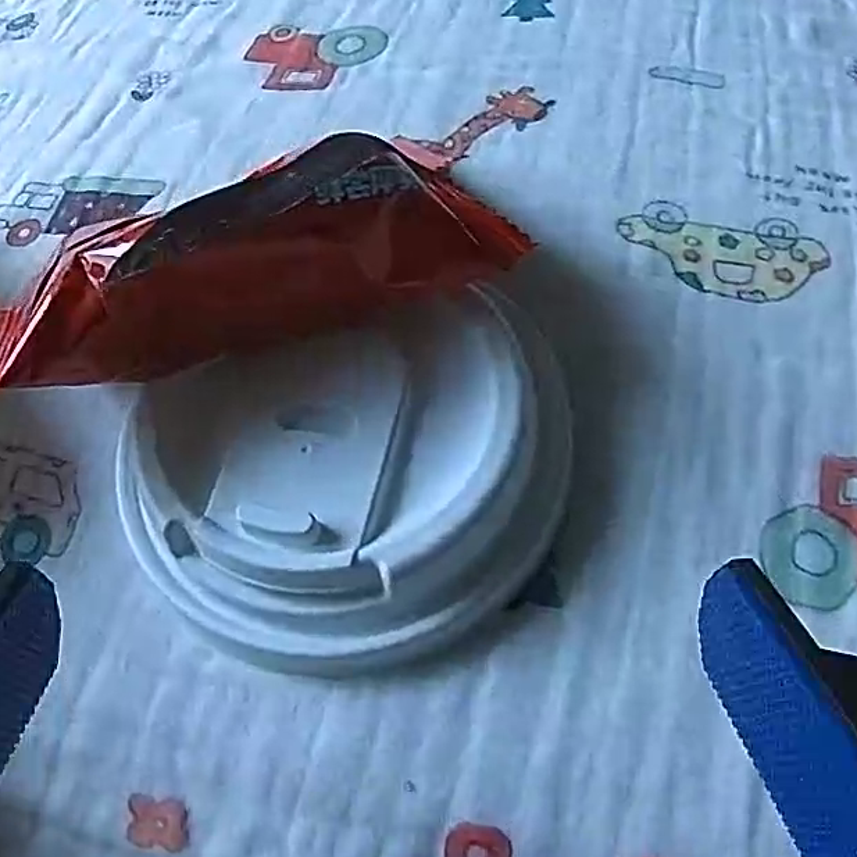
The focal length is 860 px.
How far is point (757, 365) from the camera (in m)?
0.170
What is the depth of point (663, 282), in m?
0.186
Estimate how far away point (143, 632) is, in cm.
15.7
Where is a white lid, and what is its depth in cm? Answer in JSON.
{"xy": [332, 504], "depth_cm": 14.7}
